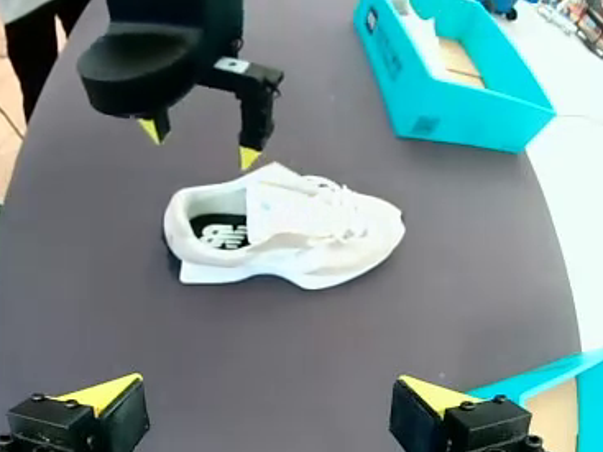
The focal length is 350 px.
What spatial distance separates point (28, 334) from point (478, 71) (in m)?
1.00

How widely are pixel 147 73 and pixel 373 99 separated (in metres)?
0.51

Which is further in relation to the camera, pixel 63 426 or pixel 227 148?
pixel 227 148

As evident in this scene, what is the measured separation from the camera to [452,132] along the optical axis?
1.786ft

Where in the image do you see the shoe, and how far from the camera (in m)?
[283, 226], 0.352 m

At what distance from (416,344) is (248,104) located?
355 millimetres

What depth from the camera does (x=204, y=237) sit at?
38.2cm

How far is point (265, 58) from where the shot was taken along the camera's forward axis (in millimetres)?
592

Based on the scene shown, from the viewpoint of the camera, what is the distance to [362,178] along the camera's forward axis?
0.51 metres

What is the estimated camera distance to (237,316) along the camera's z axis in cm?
39.6

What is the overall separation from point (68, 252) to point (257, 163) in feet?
0.97

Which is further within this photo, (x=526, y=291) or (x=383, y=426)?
(x=526, y=291)

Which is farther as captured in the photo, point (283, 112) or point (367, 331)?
point (283, 112)

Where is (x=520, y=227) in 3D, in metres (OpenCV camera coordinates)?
(0.392, -0.006, 0.532)

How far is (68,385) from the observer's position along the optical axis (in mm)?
318

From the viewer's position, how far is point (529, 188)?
58.0 centimetres

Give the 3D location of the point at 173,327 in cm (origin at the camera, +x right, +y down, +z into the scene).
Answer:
(-15.1, 11.9, 37.6)

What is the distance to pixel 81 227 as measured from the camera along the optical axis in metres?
0.41
